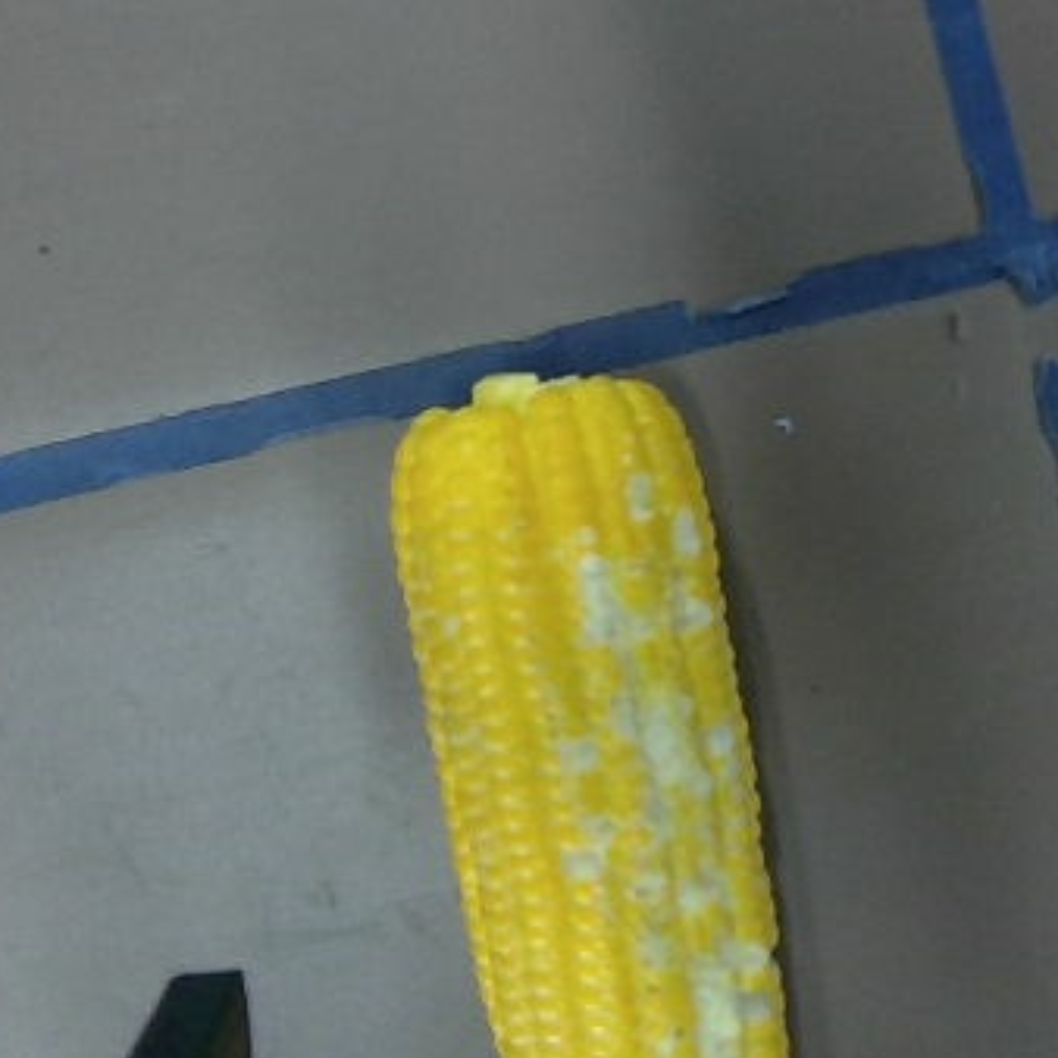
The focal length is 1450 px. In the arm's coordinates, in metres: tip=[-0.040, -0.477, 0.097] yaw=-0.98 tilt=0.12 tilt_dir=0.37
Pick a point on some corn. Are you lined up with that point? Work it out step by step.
Corn: at (611, 821)
Going straight down, the gripper lands at: (640, 862)
Offset right in the picture ~ -0.005 m
Offset up in the picture ~ 0.006 m
Picture right, in the arm's axes = (cos(yaw), sin(yaw)) = (cos(-0.98), sin(-0.98)) = (0.557, -0.830)
Picture up, in the arm's axes = (-sin(yaw), cos(yaw)) = (0.830, 0.557)
Move = offset right * picture right + offset up * picture up = -0.005 * (0.557, -0.830) + 0.006 * (0.830, 0.557) = (0.002, 0.007) m
Goal = tip + move = (-0.040, -0.477) + (0.002, 0.007) = (-0.038, -0.470) m
Distance to move = sqrt(0.002**2 + 0.007**2) = 0.007 m
Lined up (within 0.02 m)? 0.007 < 0.02, so yes
